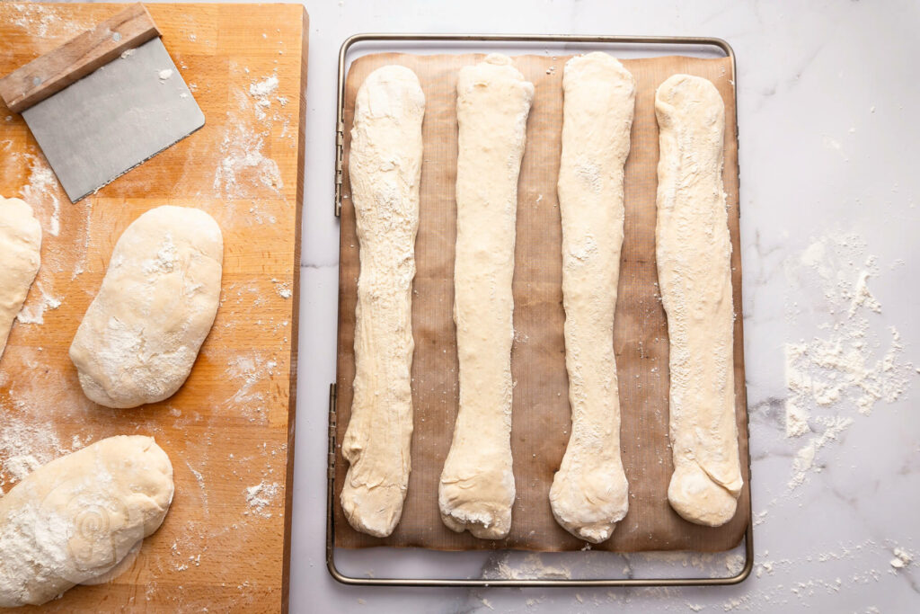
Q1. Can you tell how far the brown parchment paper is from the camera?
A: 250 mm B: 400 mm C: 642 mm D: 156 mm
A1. C

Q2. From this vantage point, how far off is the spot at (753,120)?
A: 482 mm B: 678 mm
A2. B

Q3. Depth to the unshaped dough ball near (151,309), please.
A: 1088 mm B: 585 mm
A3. B

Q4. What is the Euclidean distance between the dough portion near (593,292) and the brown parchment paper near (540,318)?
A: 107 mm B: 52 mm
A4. B

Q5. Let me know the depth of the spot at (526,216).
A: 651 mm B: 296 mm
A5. A

